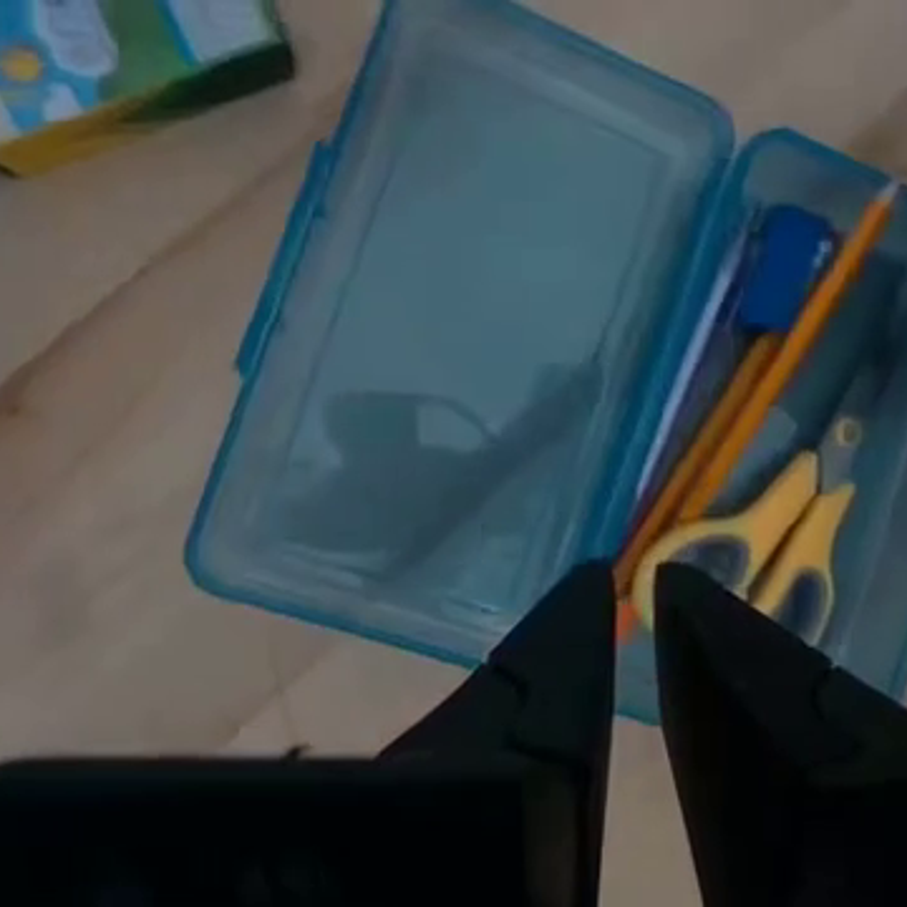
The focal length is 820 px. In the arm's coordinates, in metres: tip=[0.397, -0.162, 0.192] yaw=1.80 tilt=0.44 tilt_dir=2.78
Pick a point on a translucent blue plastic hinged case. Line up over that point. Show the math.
Translucent blue plastic hinged case: at (439, 356)
Going straight down, the gripper lands at: (460, 522)
Error right in the image ≈ -0.008 m
Error up in the image ≈ 0.060 m
Image right, in the arm's axes = (cos(yaw), sin(yaw)) = (cos(1.80), sin(1.80)) = (-0.227, 0.974)
Image up, in the arm's axes = (-sin(yaw), cos(yaw)) = (-0.974, -0.227)
Move = error right × image right + error up × image up = -0.008 × (-0.227, 0.974) + 0.060 × (-0.974, -0.227) = (-0.057, -0.021) m
New position = tip + move = (0.397, -0.162) + (-0.057, -0.021) = (0.340, -0.183) m
Distance to move = √((-0.057)² + (-0.021)²) = 0.061 m
Already lined up (within 0.02 m)? 0.061 ≥ 0.02, so no
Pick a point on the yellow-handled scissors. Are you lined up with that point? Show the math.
Yellow-handled scissors: at (762, 535)
Going straight down, the gripper lands at: (460, 522)
Error right in the image ≈ 0.113 m
Error up in the image ≈ -0.006 m
Image right, in the arm's axes = (cos(yaw), sin(yaw)) = (cos(1.80), sin(1.80)) = (-0.227, 0.974)
Image up, in the arm's axes = (-sin(yaw), cos(yaw)) = (-0.974, -0.227)
Move = error right × image right + error up × image up = 0.113 × (-0.227, 0.974) + (-0.006) × (-0.974, -0.227) = (-0.020, 0.111) m
New position = tip + move = (0.397, -0.162) + (-0.020, 0.111) = (0.377, -0.051) m
Distance to move = √((-0.020)² + 0.111²) = 0.113 m
Lined up (within 0.02 m)? 0.113 ≥ 0.02, so no
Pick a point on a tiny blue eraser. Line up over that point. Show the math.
Tiny blue eraser: at (787, 260)
Going straight down, the gripper lands at: (460, 522)
Error right in the image ≈ 0.123 m
Error up in the image ≈ 0.100 m
Image right, in the arm's axes = (cos(yaw), sin(yaw)) = (cos(1.80), sin(1.80)) = (-0.227, 0.974)
Image up, in the arm's axes = (-sin(yaw), cos(yaw)) = (-0.974, -0.227)
Move = error right × image right + error up × image up = 0.123 × (-0.227, 0.974) + 0.100 × (-0.974, -0.227) = (-0.125, 0.097) m
New position = tip + move = (0.397, -0.162) + (-0.125, 0.097) = (0.272, -0.065) m
Distance to move = √((-0.125)² + 0.097²) = 0.158 m
Already lined up (within 0.02 m)? 0.158 ≥ 0.02, so no
